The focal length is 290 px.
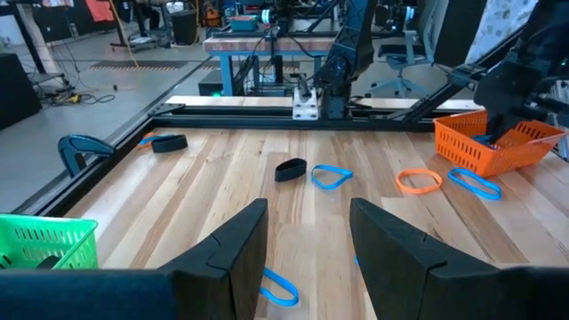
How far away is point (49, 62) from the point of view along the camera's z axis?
3603mm

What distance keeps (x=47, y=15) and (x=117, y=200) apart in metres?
5.32

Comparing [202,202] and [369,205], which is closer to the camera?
[369,205]

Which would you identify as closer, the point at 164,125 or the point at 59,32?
the point at 164,125

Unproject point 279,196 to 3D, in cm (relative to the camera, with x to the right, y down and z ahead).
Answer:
(-0.9, 4.6, 39.4)

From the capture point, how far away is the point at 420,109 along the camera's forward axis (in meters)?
0.54

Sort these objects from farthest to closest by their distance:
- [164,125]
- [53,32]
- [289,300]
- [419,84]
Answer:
[53,32], [419,84], [164,125], [289,300]

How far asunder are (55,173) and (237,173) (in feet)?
7.20

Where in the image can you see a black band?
[291,168]

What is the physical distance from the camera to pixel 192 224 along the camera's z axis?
0.35 metres

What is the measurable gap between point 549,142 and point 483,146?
0.12 meters

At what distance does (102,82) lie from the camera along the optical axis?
12.374ft

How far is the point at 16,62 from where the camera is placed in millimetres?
2722

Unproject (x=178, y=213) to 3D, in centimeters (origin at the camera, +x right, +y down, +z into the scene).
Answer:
(-13.8, 6.6, 36.7)

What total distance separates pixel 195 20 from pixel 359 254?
6.09 m

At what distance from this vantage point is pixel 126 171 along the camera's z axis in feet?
1.48

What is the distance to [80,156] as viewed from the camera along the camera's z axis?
0.47 m

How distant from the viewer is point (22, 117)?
280.1cm
